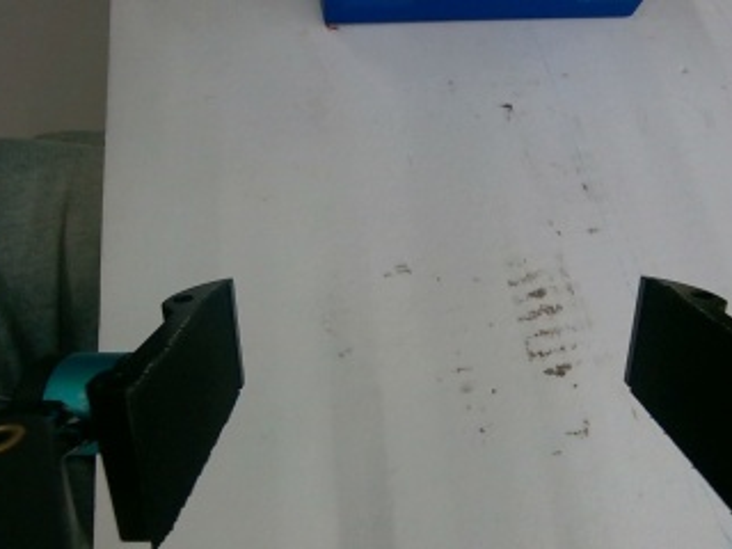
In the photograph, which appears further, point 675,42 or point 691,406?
point 675,42

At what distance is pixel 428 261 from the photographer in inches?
11.50

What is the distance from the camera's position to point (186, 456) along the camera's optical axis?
0.078m

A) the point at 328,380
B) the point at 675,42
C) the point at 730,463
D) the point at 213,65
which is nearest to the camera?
the point at 730,463

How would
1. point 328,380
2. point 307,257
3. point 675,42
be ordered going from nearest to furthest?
point 328,380 < point 307,257 < point 675,42

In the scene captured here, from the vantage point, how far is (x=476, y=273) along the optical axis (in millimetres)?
292

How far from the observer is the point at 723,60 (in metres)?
0.380

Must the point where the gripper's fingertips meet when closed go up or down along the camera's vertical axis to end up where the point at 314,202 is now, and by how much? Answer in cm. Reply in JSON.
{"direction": "up", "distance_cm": 5.0}

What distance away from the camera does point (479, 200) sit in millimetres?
311

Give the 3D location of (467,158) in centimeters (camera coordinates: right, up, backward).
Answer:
(6.6, 7.5, -32.2)

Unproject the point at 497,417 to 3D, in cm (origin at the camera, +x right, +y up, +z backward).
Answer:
(7.0, -7.6, -26.3)

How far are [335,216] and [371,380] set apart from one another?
10.0 centimetres

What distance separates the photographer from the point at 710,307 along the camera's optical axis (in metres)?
0.080

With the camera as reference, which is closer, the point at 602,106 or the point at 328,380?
the point at 328,380

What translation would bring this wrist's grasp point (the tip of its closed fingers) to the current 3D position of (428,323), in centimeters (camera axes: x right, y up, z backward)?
(2.3, -2.1, -16.7)

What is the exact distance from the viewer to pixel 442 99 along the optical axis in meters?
0.338

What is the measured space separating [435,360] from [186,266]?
0.147 metres

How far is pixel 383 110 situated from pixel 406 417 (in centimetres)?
19.6

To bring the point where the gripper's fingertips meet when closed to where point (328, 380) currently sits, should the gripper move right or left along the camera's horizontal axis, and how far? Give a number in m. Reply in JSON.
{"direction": "left", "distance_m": 0.032}

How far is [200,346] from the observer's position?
8.4 centimetres

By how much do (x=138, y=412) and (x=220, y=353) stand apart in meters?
0.027

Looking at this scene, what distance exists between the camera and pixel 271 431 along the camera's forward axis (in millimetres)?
251

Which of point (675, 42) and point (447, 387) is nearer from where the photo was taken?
point (447, 387)

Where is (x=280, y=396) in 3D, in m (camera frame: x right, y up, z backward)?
(-0.044, -0.063, -0.257)

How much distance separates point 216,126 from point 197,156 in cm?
2.4

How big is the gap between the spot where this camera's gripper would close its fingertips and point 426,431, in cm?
16.4

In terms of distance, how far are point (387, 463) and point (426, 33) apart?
11.54 inches
